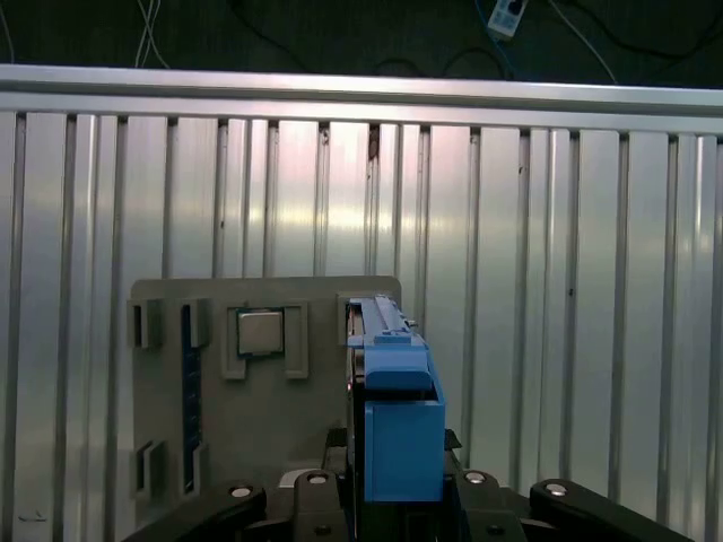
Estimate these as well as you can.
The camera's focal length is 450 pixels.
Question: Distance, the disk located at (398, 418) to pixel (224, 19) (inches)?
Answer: I get 53 in.

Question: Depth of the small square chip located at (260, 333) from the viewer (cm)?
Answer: The small square chip located at (260, 333) sits about 34 cm away.

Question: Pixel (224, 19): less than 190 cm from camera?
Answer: Yes.

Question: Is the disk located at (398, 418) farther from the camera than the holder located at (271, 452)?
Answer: No.

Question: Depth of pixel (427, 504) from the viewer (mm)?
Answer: 118 mm, roughly.

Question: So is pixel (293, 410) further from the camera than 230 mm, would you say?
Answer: Yes.

